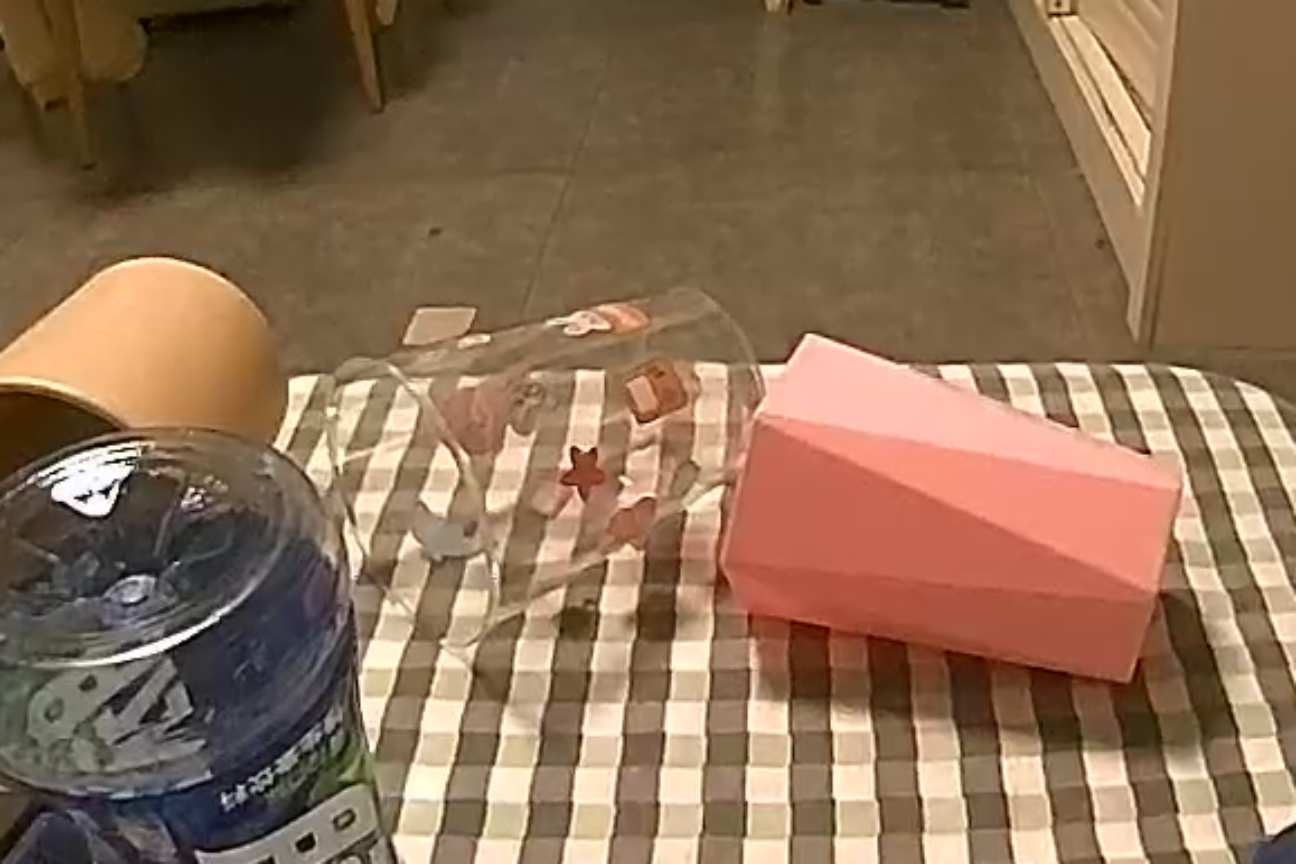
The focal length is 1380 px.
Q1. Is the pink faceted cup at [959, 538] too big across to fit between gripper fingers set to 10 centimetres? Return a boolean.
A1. false

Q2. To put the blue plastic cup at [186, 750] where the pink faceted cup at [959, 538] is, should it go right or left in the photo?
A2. right

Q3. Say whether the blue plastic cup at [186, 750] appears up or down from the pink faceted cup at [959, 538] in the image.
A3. down

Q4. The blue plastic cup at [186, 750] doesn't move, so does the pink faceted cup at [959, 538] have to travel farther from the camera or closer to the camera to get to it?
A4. closer

